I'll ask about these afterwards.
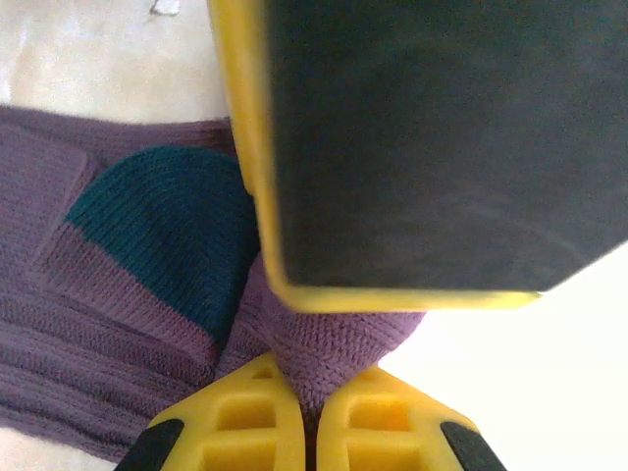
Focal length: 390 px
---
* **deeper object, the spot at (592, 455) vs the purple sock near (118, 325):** the spot at (592, 455)
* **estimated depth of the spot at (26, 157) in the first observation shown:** 4.0 inches
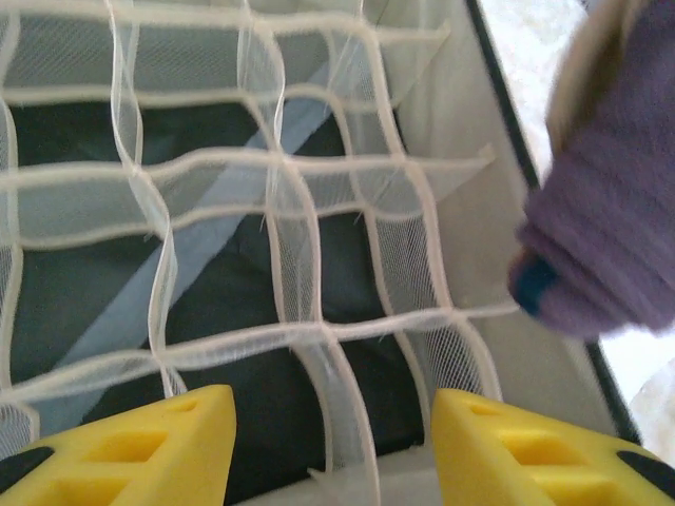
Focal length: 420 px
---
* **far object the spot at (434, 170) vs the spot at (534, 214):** the spot at (434, 170)
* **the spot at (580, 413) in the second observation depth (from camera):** 7.3 inches
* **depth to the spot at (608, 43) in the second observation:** 4.6 inches
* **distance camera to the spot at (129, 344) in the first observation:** 3.9 inches
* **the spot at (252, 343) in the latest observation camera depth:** 9.3 inches
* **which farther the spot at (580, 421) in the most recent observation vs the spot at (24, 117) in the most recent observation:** the spot at (24, 117) in the most recent observation
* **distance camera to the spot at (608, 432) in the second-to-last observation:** 5.4 inches
